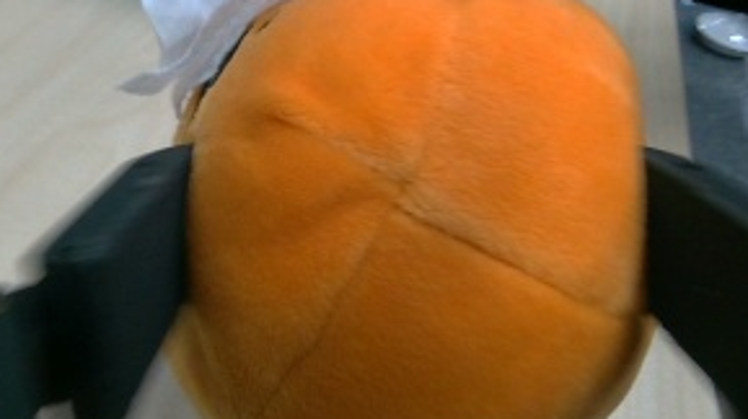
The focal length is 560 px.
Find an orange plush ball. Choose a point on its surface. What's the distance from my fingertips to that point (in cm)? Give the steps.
Where the fingertips would meet: pixel (404, 177), depth: about 11.4 cm
Orange plush ball: pixel (412, 316), depth: about 7.3 cm
Forward = object depth - fingertip depth = 7.3 - 11.4 = -4.1 cm
Right of the fingertips: about -0.2 cm
Down from the fingertips: about 1.5 cm
Distance = sqrt(forward^2 + right^2 + down^2) = sqrt((-4.1)^2 + (-0.2)^2 + 1.5^2) = 4.4 cm
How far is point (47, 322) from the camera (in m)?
0.061
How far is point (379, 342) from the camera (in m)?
0.073
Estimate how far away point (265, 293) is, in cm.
7.8
